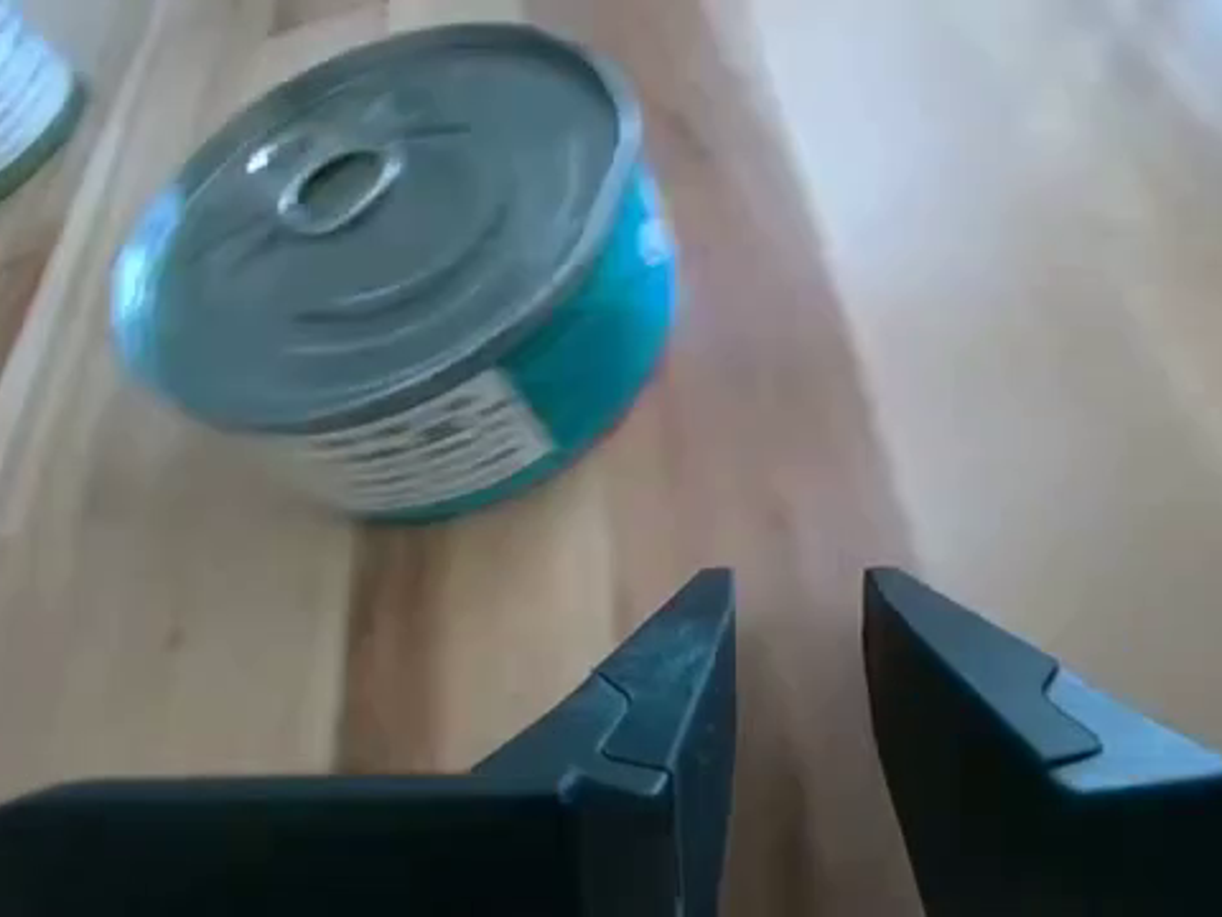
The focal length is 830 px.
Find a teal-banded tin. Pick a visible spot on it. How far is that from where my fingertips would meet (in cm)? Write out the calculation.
Where the fingertips would meet: at (811, 601), depth ≈ 10.9 cm
Teal-banded tin: at (395, 266), depth ≈ 11.7 cm
Forward = object depth − fingertip depth = 11.7 − 10.9 = 0.8 cm
Right of the fingertips ≈ -5.8 cm
Down from the fingertips ≈ -4.6 cm
Straight-line distance = √(forward² + right² + down²) = √(0.8² + (-5.8)² + (-4.6)²) = 7.4 cm
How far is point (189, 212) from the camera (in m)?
0.132
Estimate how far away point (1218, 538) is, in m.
0.108
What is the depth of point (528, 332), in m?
0.110
